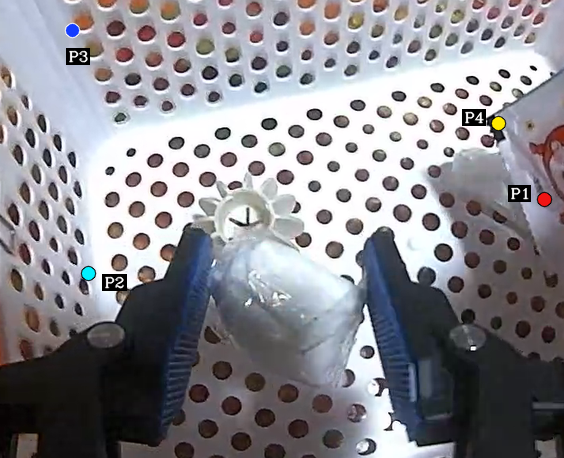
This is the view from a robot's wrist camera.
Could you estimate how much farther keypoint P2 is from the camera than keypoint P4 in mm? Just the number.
32
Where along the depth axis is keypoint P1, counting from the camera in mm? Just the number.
160
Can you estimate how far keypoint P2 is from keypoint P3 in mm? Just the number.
101
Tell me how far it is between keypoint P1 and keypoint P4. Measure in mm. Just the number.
34
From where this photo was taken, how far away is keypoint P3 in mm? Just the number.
165
